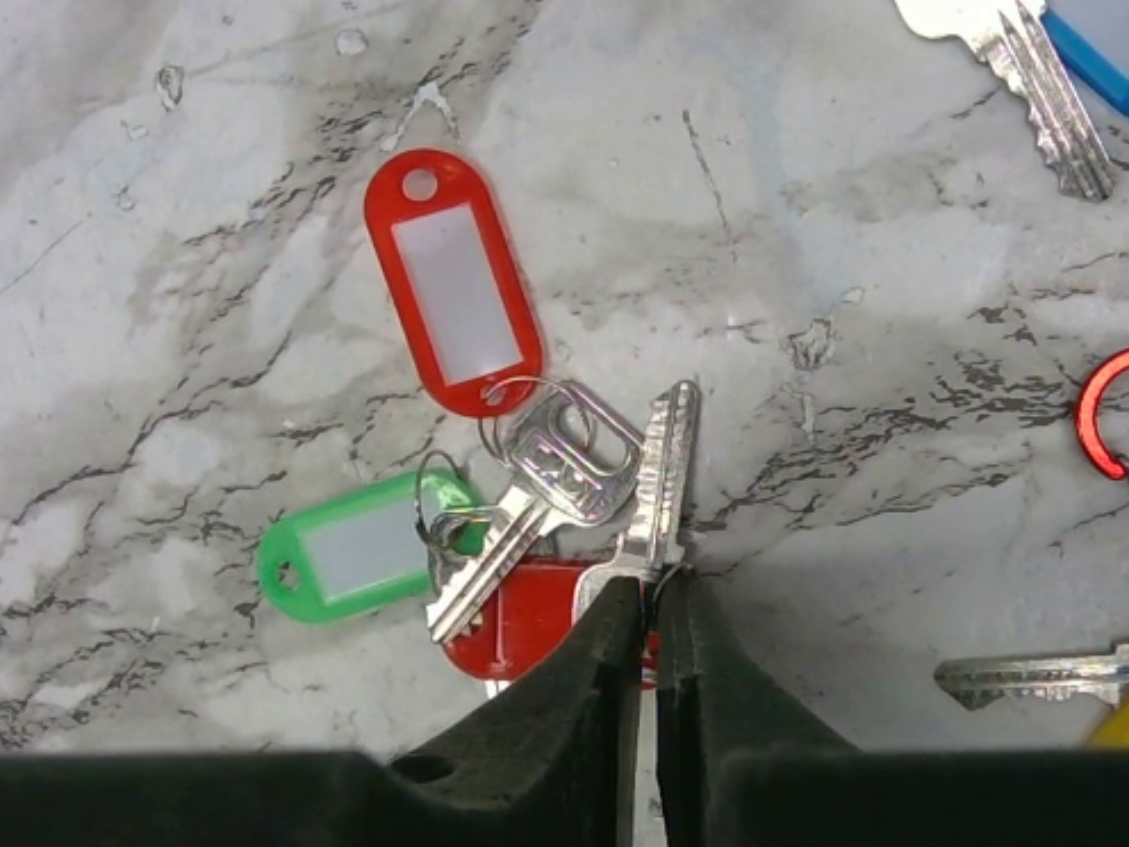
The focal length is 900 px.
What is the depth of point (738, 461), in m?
0.155
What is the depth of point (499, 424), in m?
0.164
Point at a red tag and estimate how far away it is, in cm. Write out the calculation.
Location: (433, 224)
Edges: (408, 151), (500, 413)
Span in the image = √((500 − 408)² + (413 − 151)²) = 278 px
Actual span ≈ 4.9 cm
Depth = focal length × actual span / span in the image = 900 × 4.9 / 278 = 15.9 cm
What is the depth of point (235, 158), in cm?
17.3
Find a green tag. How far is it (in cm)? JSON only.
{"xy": [342, 558], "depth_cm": 17.3}
